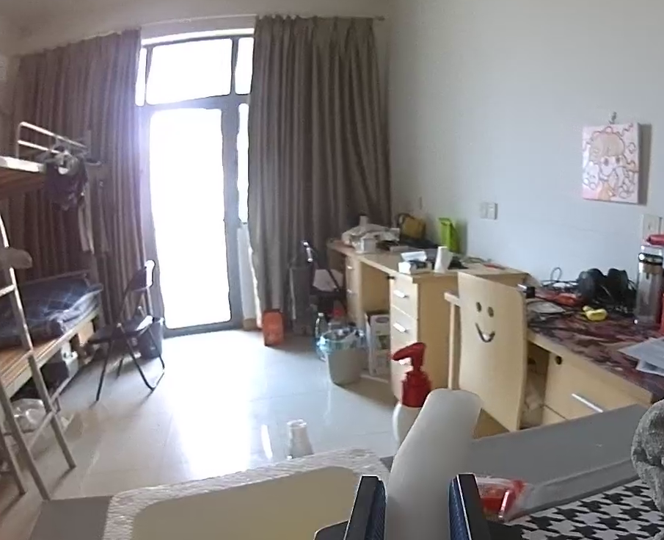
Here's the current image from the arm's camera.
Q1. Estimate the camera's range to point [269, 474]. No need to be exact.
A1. ~25cm.

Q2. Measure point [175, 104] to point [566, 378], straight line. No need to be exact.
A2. ~366cm.

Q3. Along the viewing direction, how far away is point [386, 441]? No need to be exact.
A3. ~194cm.

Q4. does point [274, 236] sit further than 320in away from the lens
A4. No.

